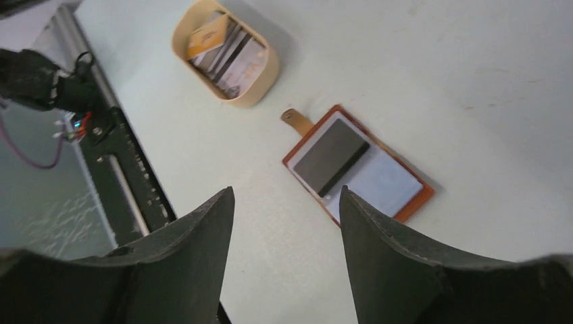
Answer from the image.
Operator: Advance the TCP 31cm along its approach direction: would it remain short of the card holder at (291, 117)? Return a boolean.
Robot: False
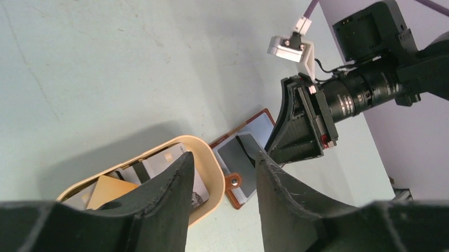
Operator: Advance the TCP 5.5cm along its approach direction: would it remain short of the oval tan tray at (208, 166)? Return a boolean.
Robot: True
